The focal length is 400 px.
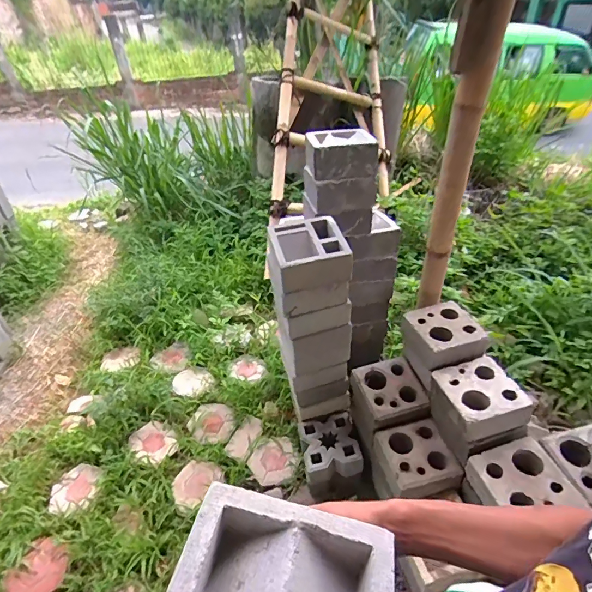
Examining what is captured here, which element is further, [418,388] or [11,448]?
[11,448]

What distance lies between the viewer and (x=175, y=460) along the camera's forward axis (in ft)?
5.197

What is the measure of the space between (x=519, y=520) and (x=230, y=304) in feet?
5.985

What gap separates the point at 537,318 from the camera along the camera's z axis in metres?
1.842

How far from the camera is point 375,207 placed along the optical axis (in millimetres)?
2432

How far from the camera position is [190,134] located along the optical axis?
2581 millimetres

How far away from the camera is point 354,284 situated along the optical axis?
4.851ft

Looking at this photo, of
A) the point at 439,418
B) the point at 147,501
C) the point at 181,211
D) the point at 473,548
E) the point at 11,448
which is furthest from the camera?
the point at 181,211

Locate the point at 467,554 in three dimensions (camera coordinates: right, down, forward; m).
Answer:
(0.176, 0.266, 0.408)

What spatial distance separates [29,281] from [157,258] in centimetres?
83.5

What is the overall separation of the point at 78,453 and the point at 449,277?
195.9cm

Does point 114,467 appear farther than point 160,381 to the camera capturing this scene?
No

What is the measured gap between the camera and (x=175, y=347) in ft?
6.651

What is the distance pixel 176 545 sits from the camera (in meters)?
1.344

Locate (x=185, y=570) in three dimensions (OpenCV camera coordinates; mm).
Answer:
(-102, 253, 366)

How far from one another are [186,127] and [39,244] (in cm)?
118.0

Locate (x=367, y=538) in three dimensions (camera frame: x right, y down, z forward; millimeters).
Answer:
(73, 248, 405)

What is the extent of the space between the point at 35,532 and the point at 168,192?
1822mm

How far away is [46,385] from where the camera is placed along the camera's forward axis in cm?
192.0

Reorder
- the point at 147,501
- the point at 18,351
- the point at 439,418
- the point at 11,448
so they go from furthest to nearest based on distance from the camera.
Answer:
the point at 18,351
the point at 11,448
the point at 147,501
the point at 439,418

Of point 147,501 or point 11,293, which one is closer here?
point 147,501

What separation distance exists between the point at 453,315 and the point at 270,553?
3.619ft

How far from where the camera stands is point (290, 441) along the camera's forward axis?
1642 millimetres
